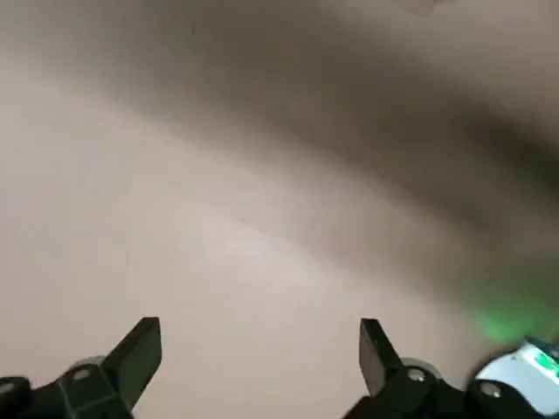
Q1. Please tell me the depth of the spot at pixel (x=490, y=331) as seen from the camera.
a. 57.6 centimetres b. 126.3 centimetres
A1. a

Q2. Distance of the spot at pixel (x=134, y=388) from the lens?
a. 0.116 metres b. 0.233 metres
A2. a

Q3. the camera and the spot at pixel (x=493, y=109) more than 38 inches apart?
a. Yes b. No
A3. b

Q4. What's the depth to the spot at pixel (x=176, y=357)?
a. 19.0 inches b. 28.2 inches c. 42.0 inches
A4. a

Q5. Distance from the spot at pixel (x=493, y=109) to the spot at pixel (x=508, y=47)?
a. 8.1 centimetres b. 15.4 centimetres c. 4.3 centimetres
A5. a

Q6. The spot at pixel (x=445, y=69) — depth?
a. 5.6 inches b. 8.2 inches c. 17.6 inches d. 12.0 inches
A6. c

